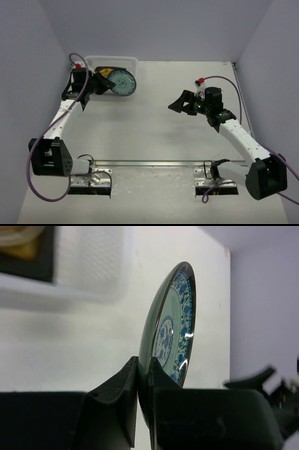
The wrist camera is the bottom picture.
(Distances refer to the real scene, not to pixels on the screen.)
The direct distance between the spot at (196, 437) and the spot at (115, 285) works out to 39.1 centimetres.
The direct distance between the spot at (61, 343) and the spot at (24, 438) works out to 31.3 centimetres.
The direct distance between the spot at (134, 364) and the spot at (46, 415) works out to 9.0 centimetres.
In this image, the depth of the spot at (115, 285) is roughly 38.8 centimetres.
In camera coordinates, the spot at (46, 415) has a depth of 3.2 centimetres.
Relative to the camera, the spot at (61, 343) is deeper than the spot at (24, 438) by 28.3 centimetres.
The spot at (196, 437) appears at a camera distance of 3.0 centimetres.
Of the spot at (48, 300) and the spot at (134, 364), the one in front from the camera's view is the spot at (134, 364).
